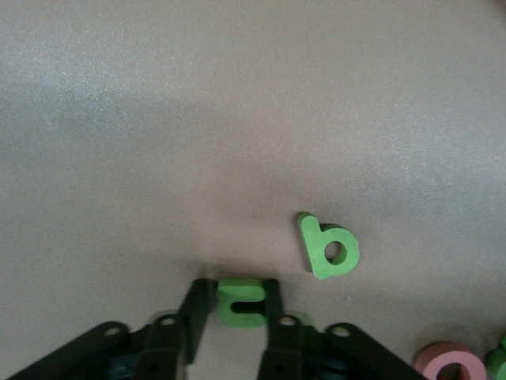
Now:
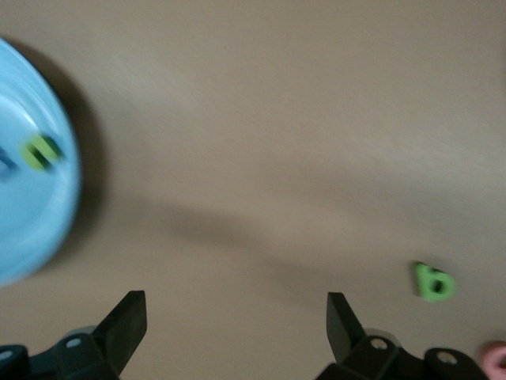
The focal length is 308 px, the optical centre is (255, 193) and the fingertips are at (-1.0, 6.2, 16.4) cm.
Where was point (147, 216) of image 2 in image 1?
out of view
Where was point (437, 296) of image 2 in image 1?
[335, 269]
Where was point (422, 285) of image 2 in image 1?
[311, 252]
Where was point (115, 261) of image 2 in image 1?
out of view
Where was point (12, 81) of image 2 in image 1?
out of view
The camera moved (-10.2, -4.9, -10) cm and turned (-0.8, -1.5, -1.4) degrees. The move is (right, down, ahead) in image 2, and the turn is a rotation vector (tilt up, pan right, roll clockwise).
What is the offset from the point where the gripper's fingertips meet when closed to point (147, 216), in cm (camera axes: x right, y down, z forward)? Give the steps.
Match in image 1: out of view, so can't triangulate
Depth by eye: about 25.0 cm
Right of the camera = (x - centre x) * depth / focal length = (147 - 255) * 25.0 / 308 = -8.8 cm
Down from the camera = (y - centre y) * depth / focal length = (216 - 193) * 25.0 / 308 = 1.9 cm
From the fingertips = (right, down, depth) - fingertips = (-8.8, 1.9, 25.0) - (-1.0, 6.2, 16.4) = (-7.8, -4.3, 8.6) cm
Between the fingers? no
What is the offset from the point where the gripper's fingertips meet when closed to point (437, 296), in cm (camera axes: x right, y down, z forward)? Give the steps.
Match in image 1: (335, 269)
Lens distortion: small
Without the rotation = (335, 269) rotated by (0.8, 1.5, 1.4) degrees = (342, 267)
Shift in x = 342 - 437 = -95 px
Pixels from centre = 342 - 255 = 87 px
Depth = (focal length * move right - pixels from centre * move ahead) / shift = (308 * (-10.2) - 87 * (-10)) / (-95) = (-3141.6 - (-870)) / (-95) = -2271.6 / (-95) = 23.9 cm
Right of the camera: about 14.3 cm
Down from the camera: about 8.1 cm
From the fingertips = (right, down, depth) - fingertips = (14.3, 8.1, 23.9) - (-1.0, 6.2, 16.4) = (15.3, 1.9, 7.5) cm
Between the fingers? no
